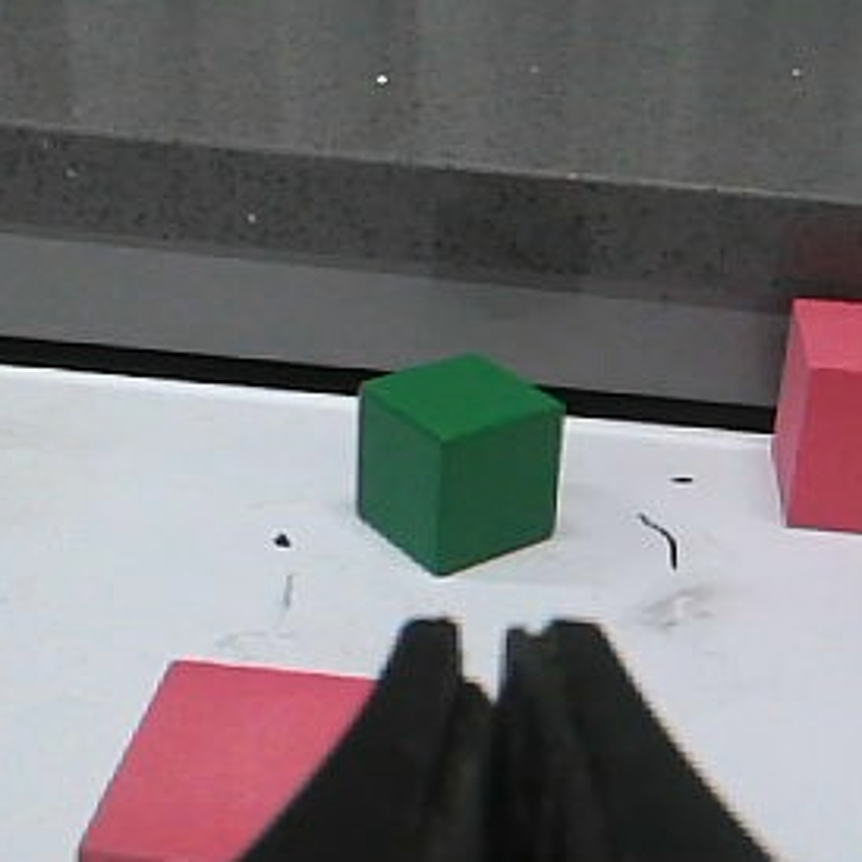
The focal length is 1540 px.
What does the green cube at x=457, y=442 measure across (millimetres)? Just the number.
64
